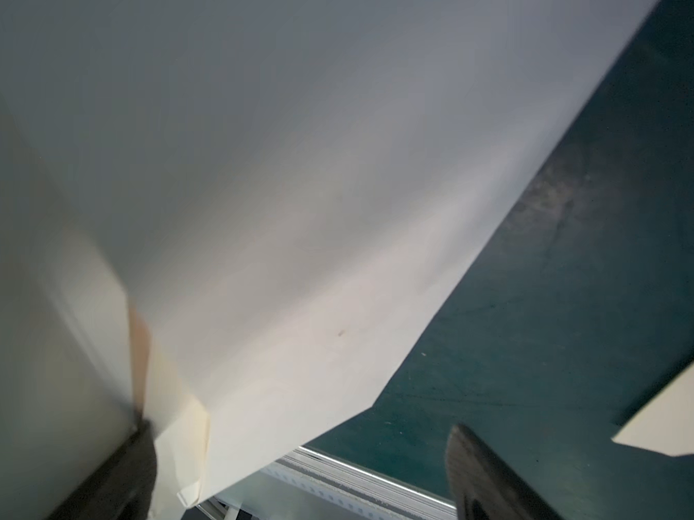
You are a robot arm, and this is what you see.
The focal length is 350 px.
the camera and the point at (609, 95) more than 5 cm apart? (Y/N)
Y
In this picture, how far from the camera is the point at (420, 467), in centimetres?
Roughly 25.5 cm from the viewpoint.
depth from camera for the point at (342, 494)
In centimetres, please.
Roughly 35.4 cm.
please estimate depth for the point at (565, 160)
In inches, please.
It's 3.9 in away.
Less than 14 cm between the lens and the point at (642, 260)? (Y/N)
Y
